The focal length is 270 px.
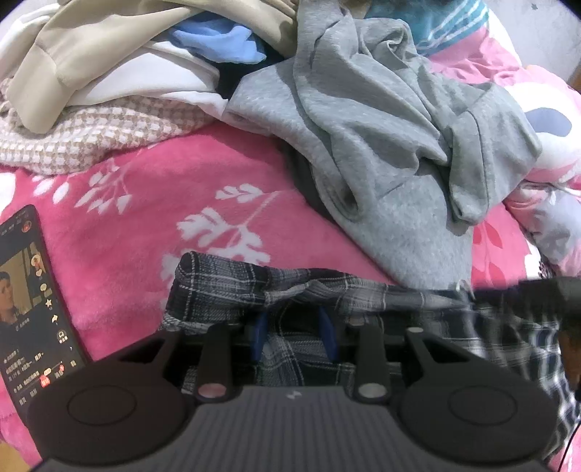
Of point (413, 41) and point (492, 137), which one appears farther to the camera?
point (413, 41)

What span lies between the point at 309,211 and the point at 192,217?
0.330 feet

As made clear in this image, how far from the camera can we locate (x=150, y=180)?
0.646ft

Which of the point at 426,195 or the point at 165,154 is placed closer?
the point at 165,154

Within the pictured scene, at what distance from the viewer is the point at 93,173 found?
18.5cm

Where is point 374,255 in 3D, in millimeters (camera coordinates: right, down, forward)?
(72, 5, 229)

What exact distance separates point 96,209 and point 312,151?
0.602ft

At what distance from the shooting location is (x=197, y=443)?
4.1cm

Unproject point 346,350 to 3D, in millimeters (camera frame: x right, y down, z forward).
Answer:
(19, 35, 90)

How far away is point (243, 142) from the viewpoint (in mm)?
264

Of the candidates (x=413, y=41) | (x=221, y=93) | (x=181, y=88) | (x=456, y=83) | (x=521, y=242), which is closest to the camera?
(x=181, y=88)

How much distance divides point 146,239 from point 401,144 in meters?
0.23

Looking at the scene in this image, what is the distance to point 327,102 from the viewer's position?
0.23 meters

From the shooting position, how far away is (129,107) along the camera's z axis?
195 millimetres

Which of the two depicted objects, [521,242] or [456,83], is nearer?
[456,83]

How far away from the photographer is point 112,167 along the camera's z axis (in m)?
0.20

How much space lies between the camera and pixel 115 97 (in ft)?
0.58

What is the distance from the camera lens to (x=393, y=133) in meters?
0.23

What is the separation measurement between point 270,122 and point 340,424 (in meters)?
0.23

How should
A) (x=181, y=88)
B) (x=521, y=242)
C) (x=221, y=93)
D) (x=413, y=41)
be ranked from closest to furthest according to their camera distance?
(x=181, y=88)
(x=221, y=93)
(x=413, y=41)
(x=521, y=242)

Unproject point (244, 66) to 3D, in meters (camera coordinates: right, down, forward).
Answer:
(-0.050, -0.193, 0.234)

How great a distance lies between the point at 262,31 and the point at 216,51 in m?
0.06

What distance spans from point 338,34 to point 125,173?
235mm
